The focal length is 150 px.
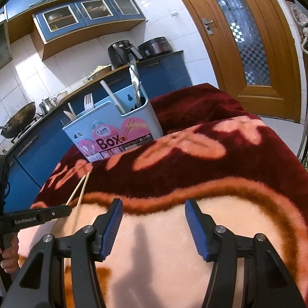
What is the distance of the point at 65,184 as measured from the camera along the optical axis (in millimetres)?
284

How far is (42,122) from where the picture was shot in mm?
568

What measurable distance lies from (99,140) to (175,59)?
1.33m

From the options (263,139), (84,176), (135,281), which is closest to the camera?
(135,281)

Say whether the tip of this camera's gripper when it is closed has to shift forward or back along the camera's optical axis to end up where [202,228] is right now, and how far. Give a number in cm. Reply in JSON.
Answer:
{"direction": "back", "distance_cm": 5.1}

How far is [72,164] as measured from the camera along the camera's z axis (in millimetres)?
399

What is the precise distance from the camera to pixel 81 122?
25.5 cm

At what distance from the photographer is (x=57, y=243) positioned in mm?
61

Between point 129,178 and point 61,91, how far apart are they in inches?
49.00

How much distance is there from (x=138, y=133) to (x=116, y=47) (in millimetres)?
1170

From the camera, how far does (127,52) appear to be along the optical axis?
1017mm

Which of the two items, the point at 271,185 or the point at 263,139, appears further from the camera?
the point at 263,139

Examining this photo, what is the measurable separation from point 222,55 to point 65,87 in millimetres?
1435

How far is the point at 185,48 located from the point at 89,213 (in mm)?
1585

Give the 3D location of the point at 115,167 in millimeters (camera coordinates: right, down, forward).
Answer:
(-68, 23, 248)

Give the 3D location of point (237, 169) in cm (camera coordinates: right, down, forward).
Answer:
(9.2, 1.6, 14.0)

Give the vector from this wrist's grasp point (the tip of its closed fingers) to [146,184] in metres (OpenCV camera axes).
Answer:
(-0.010, -0.007, 0.056)

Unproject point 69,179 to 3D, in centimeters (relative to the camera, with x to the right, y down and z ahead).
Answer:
(-19.6, 5.7, 29.2)

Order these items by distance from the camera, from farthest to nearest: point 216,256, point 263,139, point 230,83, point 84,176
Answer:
1. point 230,83
2. point 84,176
3. point 263,139
4. point 216,256

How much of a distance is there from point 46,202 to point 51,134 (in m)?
0.50

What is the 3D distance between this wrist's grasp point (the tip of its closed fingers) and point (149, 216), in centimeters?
2.5

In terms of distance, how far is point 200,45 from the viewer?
3.495 feet

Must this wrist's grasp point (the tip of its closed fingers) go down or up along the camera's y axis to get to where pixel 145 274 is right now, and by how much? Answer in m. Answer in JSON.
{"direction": "down", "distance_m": 0.056}

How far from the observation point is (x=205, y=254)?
0.06 m

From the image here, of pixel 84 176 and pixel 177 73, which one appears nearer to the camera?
pixel 84 176

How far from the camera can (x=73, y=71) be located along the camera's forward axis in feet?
3.35

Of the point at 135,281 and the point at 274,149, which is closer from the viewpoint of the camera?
the point at 135,281
